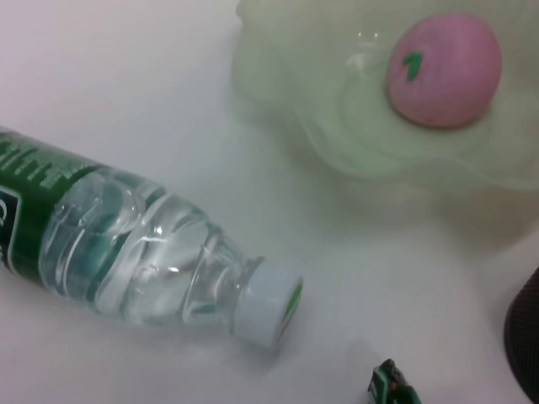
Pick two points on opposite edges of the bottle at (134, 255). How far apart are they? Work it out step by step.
Real size ≈ 5.5 cm
Edges: (113, 314), (160, 186)
Apparent size = √((160 − 113)² + (314 − 186)²) = 136 px
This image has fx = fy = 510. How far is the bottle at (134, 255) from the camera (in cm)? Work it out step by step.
Depth = focal length × real size ÷ apparent size = 510 × 5.5 ÷ 136 = 20.6 cm
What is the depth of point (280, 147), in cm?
30.0
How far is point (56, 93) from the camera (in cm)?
33.1
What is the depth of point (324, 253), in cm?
25.4
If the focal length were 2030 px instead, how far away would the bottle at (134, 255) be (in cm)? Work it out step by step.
Depth = focal length × real size ÷ apparent size = 2030 × 5.5 ÷ 136 = 82.1 cm
